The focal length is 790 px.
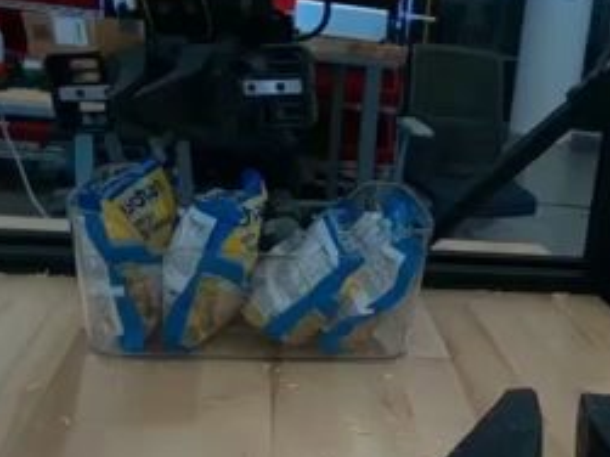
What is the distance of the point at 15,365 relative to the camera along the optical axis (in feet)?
1.896

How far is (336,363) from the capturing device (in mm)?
596

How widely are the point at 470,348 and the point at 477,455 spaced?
1.883 feet

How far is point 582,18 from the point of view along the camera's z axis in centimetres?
461.1

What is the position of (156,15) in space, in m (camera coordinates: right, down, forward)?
(-0.098, -0.147, 0.604)

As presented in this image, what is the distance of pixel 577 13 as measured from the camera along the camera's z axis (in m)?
4.617

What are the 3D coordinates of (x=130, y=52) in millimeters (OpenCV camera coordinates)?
(-114, -120, 597)

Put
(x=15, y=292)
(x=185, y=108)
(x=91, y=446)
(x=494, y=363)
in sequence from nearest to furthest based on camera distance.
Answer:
(x=91, y=446), (x=185, y=108), (x=494, y=363), (x=15, y=292)

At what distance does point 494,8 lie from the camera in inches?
187.20

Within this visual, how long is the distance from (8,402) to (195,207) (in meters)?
0.165

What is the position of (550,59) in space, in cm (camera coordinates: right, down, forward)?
(148.8, -104.0, 469.5)

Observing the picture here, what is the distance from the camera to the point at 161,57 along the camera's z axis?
1.983ft

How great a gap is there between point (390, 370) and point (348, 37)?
92.49 inches

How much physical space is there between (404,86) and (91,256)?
3071 mm

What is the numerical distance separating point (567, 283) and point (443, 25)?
168.74 inches

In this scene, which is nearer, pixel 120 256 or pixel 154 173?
pixel 120 256

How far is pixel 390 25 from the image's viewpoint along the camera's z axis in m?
2.949

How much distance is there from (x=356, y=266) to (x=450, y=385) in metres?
0.113

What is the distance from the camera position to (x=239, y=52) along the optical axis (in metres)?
0.586

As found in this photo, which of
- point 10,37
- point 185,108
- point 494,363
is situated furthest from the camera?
point 10,37

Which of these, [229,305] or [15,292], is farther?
[15,292]

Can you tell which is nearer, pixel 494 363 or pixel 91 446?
pixel 91 446

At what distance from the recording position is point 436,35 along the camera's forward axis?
4.838 metres
